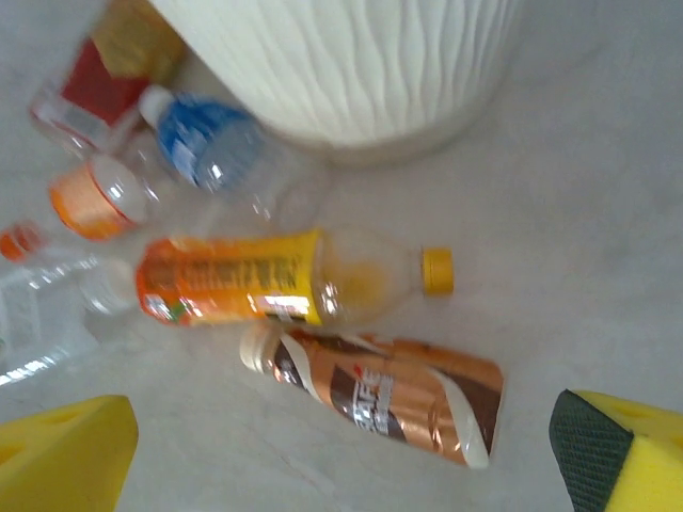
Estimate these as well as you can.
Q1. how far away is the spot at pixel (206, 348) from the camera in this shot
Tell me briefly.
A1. Somewhere near 0.316 m.

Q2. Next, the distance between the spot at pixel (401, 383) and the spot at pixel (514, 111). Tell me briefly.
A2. 0.215 m

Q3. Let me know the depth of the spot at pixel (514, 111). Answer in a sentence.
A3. I'd say 0.306 m.

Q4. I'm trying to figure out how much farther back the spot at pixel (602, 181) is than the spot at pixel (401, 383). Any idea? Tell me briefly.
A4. Approximately 0.058 m.

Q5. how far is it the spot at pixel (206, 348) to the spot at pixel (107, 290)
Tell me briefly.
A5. ~0.082 m

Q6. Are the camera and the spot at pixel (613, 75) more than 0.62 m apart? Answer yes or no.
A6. No.

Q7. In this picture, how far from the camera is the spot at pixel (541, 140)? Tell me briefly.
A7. 0.296 m, roughly.

